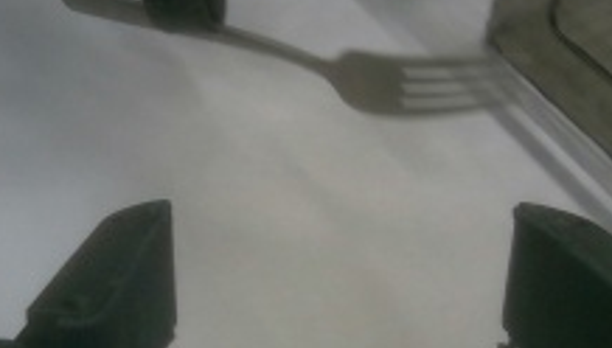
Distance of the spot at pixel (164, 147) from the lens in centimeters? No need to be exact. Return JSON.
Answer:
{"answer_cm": 25}
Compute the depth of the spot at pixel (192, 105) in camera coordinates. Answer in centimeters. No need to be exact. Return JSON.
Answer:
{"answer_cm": 26}
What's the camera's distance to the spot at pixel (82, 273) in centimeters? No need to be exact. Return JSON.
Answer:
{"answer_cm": 8}
